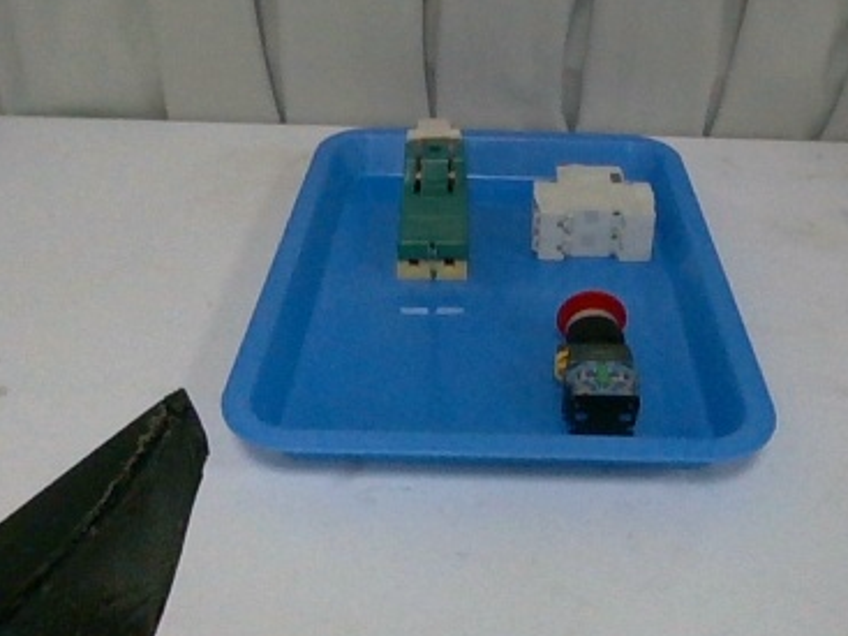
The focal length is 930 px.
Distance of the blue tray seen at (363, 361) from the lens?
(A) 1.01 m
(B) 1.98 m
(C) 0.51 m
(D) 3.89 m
C
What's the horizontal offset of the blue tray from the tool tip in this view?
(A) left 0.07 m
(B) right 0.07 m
A
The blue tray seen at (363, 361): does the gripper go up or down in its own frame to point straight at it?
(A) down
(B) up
A
